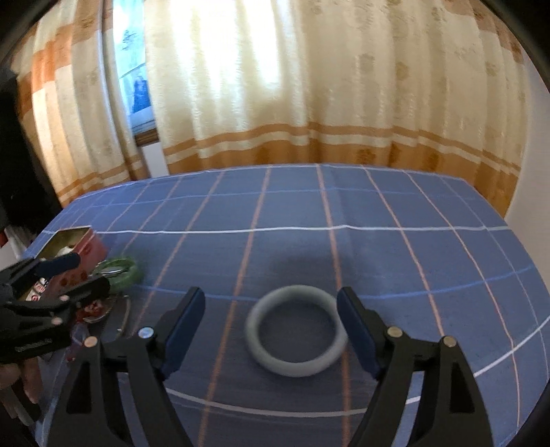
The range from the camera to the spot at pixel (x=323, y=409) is 3.7 inches.
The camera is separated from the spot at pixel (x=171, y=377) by 4.6 inches.
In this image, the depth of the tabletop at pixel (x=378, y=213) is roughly 9.5 inches.
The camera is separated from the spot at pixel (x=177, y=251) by 9.0 inches.
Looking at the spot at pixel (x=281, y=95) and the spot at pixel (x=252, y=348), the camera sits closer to the spot at pixel (x=252, y=348).
